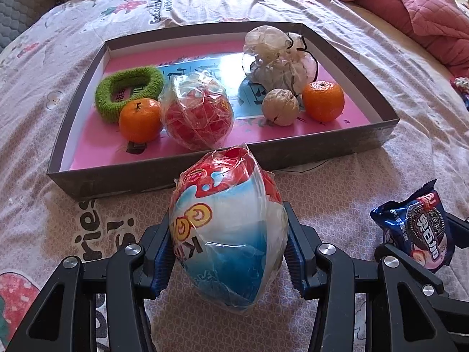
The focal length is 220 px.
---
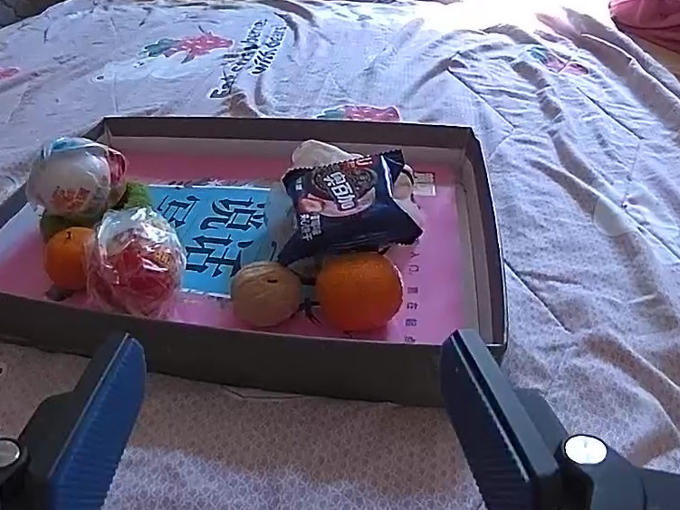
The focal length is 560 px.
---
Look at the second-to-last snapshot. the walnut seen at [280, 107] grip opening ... 32 millimeters
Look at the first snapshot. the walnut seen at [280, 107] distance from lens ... 173 millimeters
